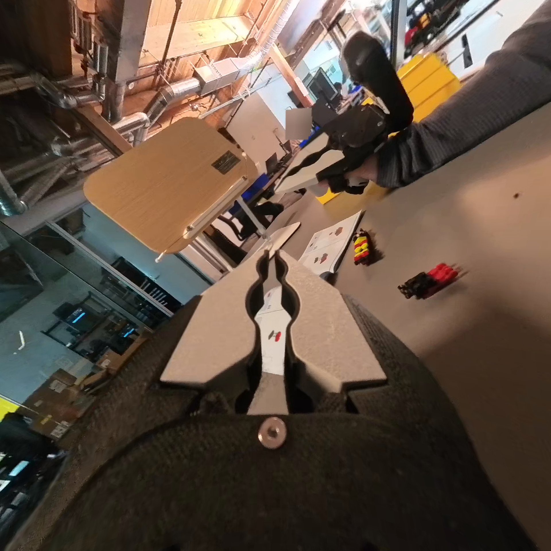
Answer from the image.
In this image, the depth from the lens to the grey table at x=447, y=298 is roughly 0.16 metres.
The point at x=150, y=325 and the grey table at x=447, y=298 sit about 5.54 metres from each other.
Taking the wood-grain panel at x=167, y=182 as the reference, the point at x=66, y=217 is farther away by 3.13 metres.
